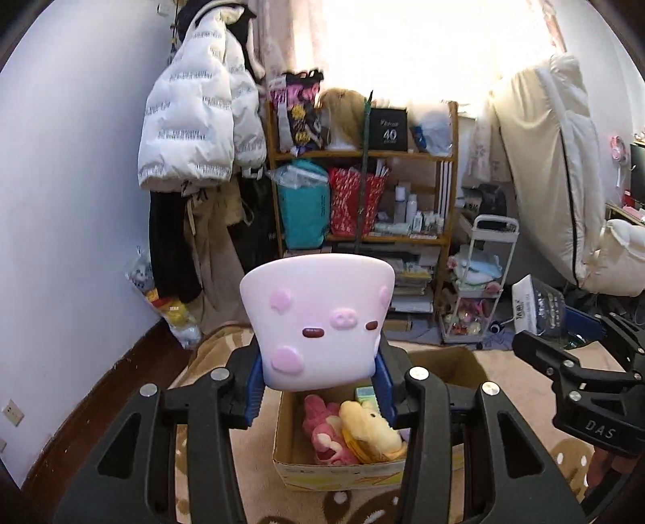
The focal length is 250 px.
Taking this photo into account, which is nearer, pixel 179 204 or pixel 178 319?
pixel 179 204

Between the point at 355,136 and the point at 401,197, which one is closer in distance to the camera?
the point at 355,136

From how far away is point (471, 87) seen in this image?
0.703 metres

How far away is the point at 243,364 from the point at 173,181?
0.682m

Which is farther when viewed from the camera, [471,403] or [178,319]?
[178,319]

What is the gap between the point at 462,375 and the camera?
279 millimetres

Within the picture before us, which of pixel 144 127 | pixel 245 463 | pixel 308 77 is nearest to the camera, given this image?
pixel 245 463

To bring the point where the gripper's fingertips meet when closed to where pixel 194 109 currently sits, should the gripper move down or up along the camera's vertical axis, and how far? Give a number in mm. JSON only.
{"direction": "up", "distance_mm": 444}

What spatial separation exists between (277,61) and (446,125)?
760 mm

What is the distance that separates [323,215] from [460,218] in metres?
0.530

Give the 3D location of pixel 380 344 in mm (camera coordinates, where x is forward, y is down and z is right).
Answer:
(95, 33, 25)

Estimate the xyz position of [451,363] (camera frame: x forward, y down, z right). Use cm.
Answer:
(29.4, 14.2, 18.7)

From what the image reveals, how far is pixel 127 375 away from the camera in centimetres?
79.9

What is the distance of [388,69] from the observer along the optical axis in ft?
2.499

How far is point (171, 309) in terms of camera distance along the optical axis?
2.969ft

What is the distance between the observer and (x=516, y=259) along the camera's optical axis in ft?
3.524

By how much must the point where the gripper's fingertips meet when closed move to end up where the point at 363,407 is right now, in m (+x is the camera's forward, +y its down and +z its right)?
(0.131, 0.141, 0.055)

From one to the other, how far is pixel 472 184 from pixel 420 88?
1.594 ft

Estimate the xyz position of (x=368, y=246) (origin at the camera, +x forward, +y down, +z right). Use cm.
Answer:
(101.7, -6.5, 20.6)

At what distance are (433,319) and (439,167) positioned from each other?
68.8 centimetres

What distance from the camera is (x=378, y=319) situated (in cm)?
9.0

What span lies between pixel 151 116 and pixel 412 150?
87.6 cm

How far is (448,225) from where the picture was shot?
861 mm

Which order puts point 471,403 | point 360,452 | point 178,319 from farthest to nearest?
point 178,319 > point 360,452 > point 471,403

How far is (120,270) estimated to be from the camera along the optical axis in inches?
31.29

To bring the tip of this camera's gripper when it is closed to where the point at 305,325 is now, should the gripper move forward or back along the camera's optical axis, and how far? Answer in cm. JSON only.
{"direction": "back", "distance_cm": 4.7}

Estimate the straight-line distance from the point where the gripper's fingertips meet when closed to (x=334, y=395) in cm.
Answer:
23.3
